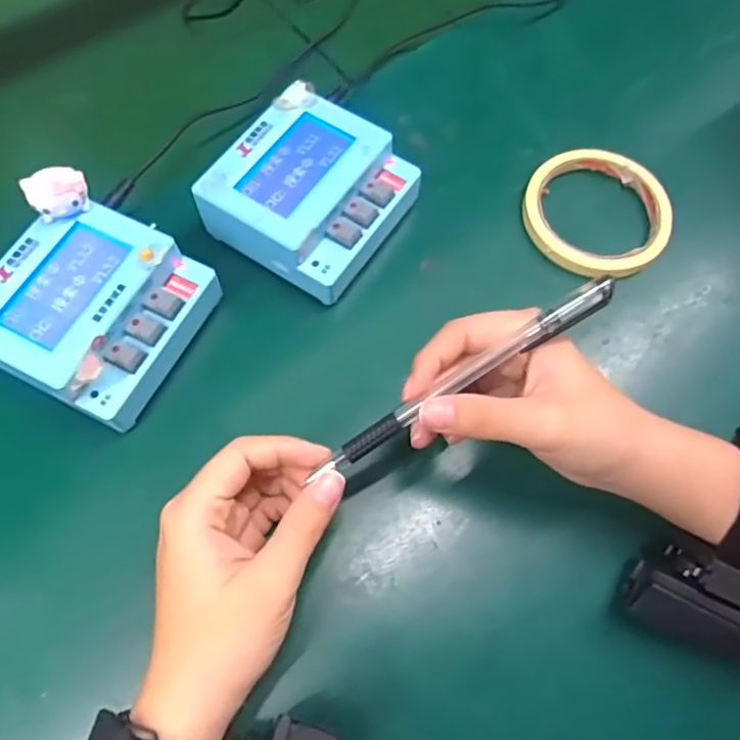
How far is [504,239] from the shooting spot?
385mm

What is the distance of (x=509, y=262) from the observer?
376 mm

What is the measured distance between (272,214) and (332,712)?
0.844ft

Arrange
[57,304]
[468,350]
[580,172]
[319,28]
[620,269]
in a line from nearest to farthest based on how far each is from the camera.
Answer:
[468,350] < [57,304] < [620,269] < [580,172] < [319,28]

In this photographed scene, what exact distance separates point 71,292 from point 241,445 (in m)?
0.136

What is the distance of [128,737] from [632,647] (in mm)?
231

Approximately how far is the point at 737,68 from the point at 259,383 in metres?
0.420

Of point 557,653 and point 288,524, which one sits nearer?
point 288,524

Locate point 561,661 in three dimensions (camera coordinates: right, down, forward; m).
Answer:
(0.095, 0.145, 0.299)

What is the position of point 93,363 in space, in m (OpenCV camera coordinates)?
(-0.137, -0.003, 0.297)

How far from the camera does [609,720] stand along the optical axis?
291 millimetres

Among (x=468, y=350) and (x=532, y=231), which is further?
(x=532, y=231)

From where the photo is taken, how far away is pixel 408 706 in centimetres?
28.8

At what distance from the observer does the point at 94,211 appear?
33.6 centimetres

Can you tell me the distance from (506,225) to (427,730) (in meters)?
0.292

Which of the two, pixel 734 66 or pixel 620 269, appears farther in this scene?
pixel 734 66

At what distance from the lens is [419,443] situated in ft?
0.881

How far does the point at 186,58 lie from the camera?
480 mm

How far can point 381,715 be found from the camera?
0.284m

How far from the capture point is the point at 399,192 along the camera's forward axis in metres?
0.364

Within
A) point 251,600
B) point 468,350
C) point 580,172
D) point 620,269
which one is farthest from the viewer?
point 580,172

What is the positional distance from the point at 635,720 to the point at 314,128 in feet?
1.190

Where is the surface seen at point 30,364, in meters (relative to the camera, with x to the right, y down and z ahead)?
(-0.170, -0.003, 0.299)
